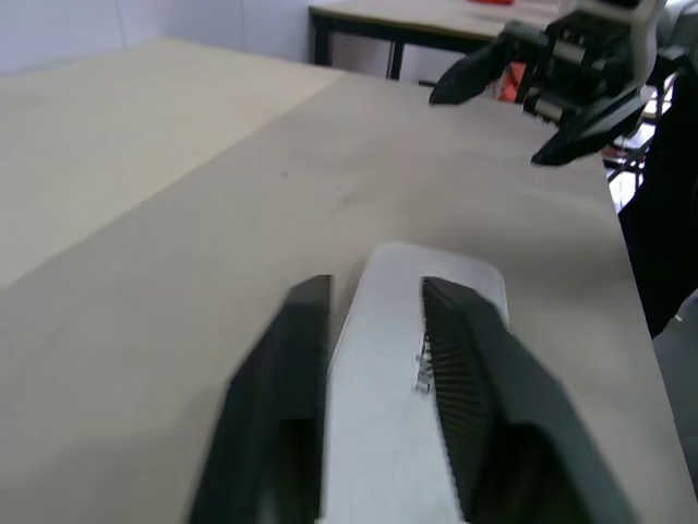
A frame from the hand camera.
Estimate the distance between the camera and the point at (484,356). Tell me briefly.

The point at (484,356) sits about 2.6 in away.

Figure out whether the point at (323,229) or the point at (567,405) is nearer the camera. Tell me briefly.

Pretty sure it's the point at (567,405).

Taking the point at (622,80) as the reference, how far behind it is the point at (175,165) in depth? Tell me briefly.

That's about 5.0 in.

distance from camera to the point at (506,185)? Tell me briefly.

Estimated at 16.3 in.

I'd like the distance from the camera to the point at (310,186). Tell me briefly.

Approximately 14.8 in.

